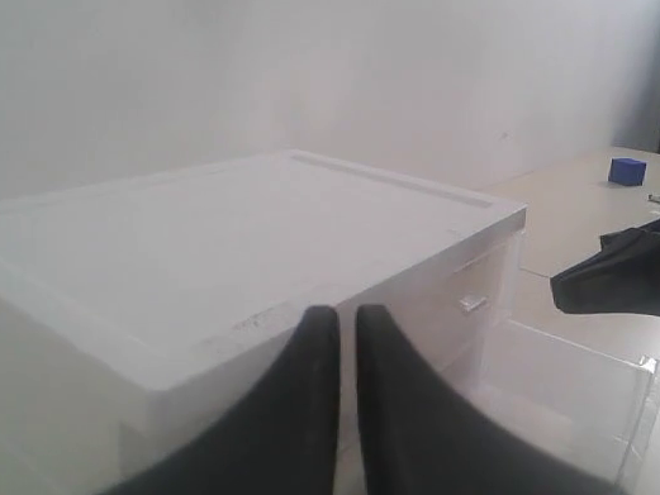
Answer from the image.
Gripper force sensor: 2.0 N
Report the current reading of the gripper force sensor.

The gripper force sensor reads 2.0 N.

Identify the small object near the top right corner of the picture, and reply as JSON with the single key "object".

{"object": "blue block"}

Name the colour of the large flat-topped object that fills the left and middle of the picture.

The large flat-topped object is white.

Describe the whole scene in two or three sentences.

A large, pale box-like unit with a flat top takes up much of the view, with an open drawer or bin at its lower right. Beyond it is a light tan surface with a small item on it, against a plain pale wall. Dark, blurry gripper fingers show at the bottom, and another dark shape reaches in from the right edge.

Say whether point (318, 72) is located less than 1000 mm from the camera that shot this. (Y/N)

Y.

